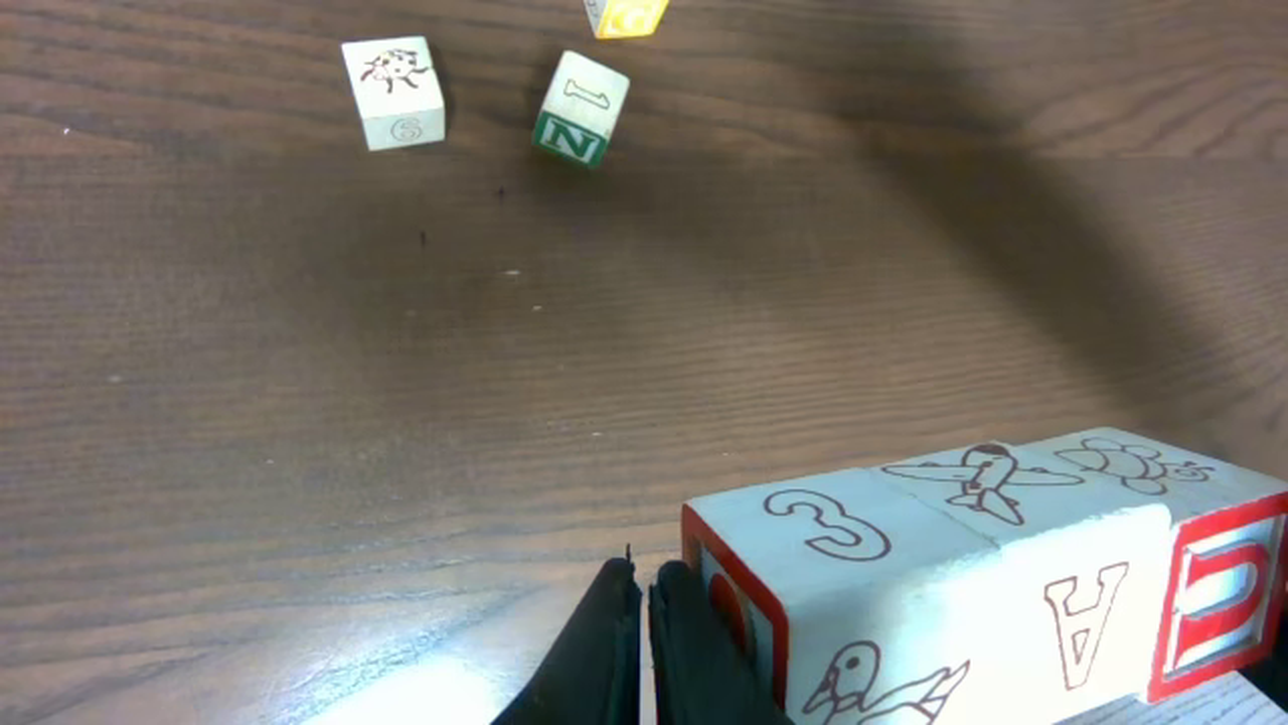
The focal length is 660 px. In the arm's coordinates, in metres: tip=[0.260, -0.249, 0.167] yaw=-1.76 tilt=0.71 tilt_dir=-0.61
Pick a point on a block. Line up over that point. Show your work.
Block: pixel (391, 63)
Where the gripper would land: (497, 525)
Error right in the image: about -0.052 m
Error up in the image: about 0.168 m
Image right, in the arm's axes = (cos(yaw), sin(yaw)) = (cos(-1.76), sin(-1.76)) = (-0.188, -0.982)
Image up, in the arm's axes = (-sin(yaw), cos(yaw)) = (0.982, -0.188)
Move = error right * image right + error up * image up = -0.052 * (-0.188, -0.982) + 0.168 * (0.982, -0.188) = (0.175, 0.019) m
Goal = tip + move = (0.260, -0.249) + (0.175, 0.019) = (0.435, -0.230) m
Length of the move = sqrt(0.175^2 + 0.019^2) = 0.176 m
Lined up to begin with (within 0.02 m)? 0.176 >= 0.02, so no
